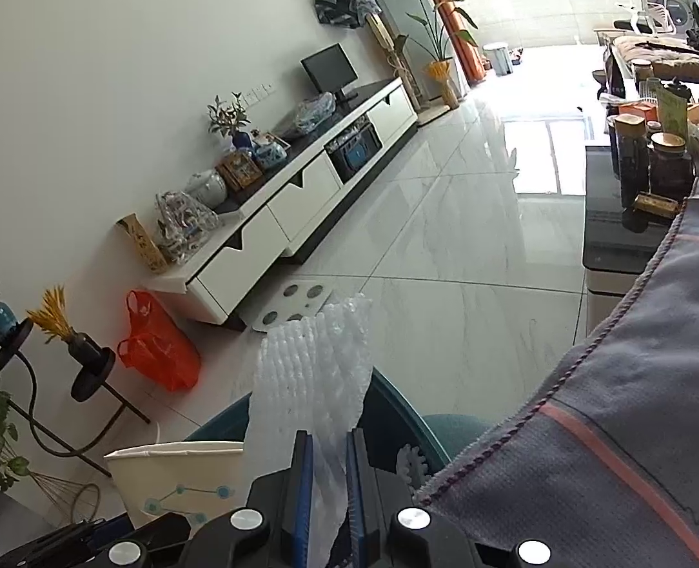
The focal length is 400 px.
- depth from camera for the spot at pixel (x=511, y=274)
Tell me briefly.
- Roughly 1.2 m.
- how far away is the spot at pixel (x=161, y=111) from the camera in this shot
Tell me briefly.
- Roughly 1.5 m from the viewpoint.
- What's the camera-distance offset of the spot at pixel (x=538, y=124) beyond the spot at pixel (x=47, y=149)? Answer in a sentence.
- I'd say 0.9 m.
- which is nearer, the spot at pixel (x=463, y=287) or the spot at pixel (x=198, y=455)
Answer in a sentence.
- It's the spot at pixel (x=198, y=455).
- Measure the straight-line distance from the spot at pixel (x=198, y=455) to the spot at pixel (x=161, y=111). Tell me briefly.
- Close to 1.8 m.
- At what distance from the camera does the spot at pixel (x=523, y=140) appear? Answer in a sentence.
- The spot at pixel (x=523, y=140) sits about 1.9 m away.
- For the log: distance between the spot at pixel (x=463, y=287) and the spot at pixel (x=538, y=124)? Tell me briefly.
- About 1.4 m.
